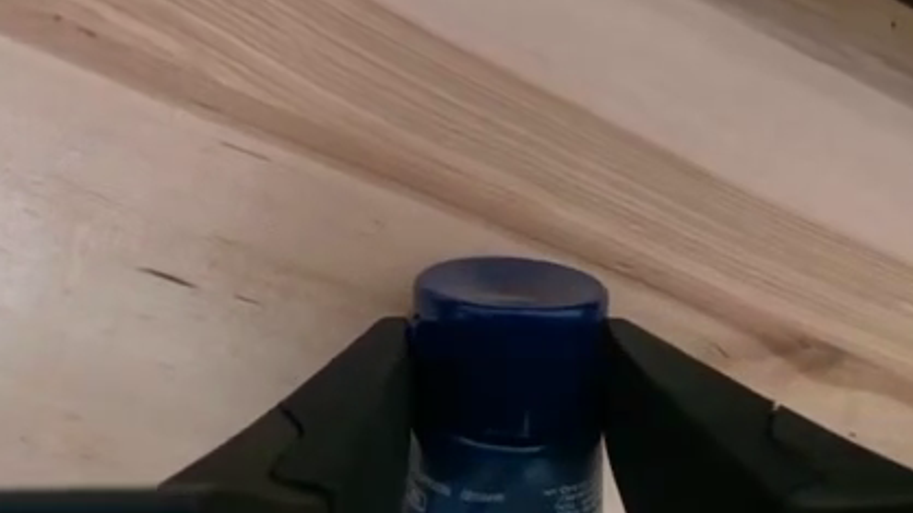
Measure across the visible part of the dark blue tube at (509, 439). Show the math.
True span ≈ 2.6 cm
Opposite edges: (415, 437), (598, 441)
Apparent span = √((598 - 415)² + (441 - 437)²) = 183 px
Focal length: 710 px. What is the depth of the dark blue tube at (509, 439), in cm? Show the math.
Depth = focal length × true span / apparent span = 710 × 2.6 / 183 = 10.1 cm
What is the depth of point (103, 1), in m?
0.108
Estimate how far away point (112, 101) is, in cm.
10.9
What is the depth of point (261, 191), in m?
0.114
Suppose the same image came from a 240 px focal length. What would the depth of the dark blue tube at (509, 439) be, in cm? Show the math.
Depth = focal length × true span / apparent span = 240 × 2.6 / 183 = 3.4 cm
